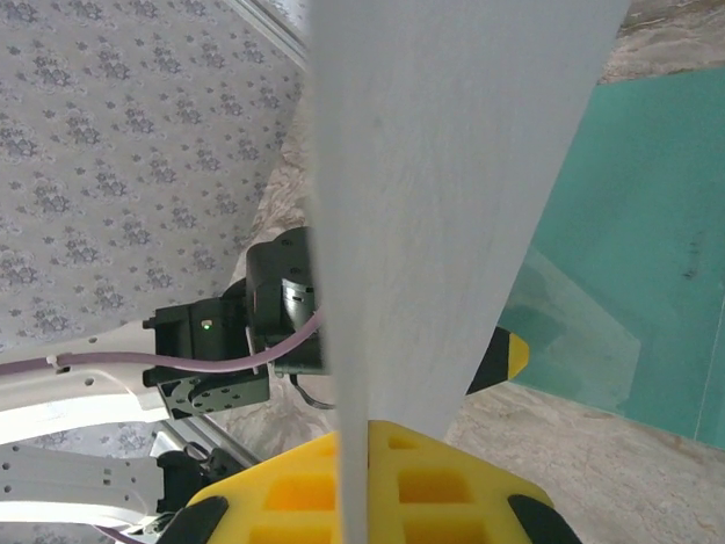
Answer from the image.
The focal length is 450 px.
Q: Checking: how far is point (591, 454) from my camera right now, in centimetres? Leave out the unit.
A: 35
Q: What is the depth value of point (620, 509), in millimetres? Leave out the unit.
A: 329
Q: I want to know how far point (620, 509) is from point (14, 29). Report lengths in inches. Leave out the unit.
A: 35
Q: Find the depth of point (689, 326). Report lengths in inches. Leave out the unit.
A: 13
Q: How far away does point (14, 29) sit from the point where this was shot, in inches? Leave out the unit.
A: 25
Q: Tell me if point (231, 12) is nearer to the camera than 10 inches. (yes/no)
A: no
